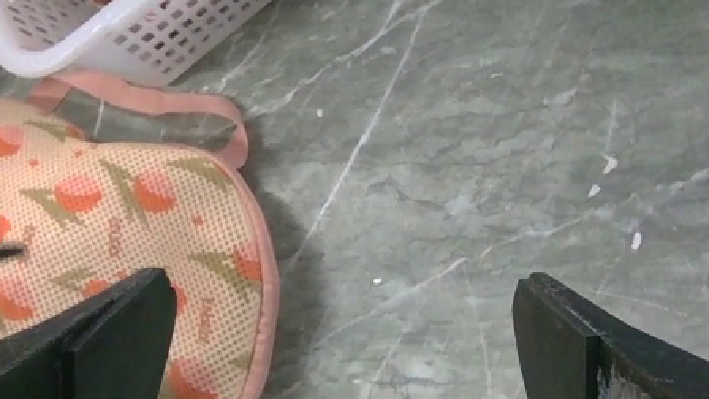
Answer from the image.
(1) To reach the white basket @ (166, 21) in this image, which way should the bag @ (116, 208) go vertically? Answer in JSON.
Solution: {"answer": "up"}
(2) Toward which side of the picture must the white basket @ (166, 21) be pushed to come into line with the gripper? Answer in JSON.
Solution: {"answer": "right"}
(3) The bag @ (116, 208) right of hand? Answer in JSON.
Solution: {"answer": false}
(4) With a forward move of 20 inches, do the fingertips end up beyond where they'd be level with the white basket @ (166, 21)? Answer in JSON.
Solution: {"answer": true}
